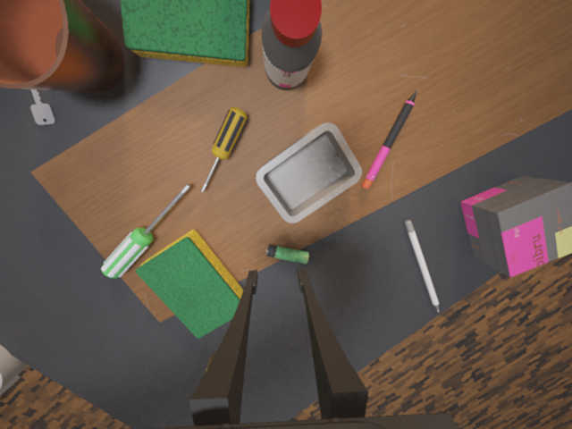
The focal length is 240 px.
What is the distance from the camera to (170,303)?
283 mm

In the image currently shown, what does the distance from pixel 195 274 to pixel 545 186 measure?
386mm

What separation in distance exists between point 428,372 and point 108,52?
195.5 cm

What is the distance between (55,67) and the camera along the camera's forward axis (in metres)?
0.16

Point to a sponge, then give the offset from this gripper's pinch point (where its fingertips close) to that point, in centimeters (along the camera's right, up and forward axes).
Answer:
(192, 283), offset (-10.1, -3.6, 9.8)

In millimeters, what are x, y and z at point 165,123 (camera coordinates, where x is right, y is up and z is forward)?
(-126, 95, 255)

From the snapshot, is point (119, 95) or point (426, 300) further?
point (426, 300)

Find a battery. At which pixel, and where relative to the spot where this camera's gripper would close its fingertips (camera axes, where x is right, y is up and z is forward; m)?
(287,254), offset (0.008, -0.004, 0.109)

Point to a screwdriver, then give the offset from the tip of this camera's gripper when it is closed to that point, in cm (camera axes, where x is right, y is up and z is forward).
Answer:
(227, 137), offset (-5.3, 12.1, 6.4)

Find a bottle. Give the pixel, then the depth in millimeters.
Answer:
(290,40), 147 millimeters

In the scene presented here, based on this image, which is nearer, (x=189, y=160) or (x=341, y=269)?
(x=189, y=160)

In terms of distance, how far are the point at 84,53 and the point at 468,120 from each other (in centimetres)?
36.3

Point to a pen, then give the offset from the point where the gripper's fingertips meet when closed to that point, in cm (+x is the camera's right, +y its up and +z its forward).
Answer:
[389,141], offset (11.8, 12.2, 8.2)

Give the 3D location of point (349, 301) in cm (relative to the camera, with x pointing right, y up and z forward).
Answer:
(8.5, -11.8, 32.8)

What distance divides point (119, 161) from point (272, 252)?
19.5cm

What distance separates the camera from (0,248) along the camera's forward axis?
0.931ft

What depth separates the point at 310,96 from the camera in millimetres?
254

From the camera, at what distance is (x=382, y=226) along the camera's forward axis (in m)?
0.30

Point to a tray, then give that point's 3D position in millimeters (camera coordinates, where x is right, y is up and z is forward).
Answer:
(309, 172), at (27, 47, 273)

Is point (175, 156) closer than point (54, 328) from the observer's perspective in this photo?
Yes

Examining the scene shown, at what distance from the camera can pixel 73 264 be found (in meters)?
0.29

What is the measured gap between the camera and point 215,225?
0.946ft

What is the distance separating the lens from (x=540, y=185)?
257mm
